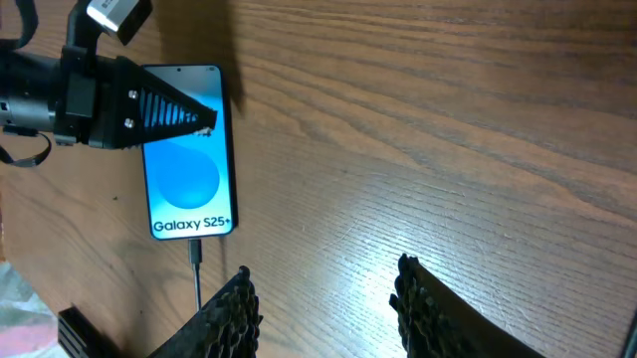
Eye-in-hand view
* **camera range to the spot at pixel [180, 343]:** 6.2 cm
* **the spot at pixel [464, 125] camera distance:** 19.3 cm
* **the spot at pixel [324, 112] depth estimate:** 24.3 cm
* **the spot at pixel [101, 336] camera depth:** 49.8 cm
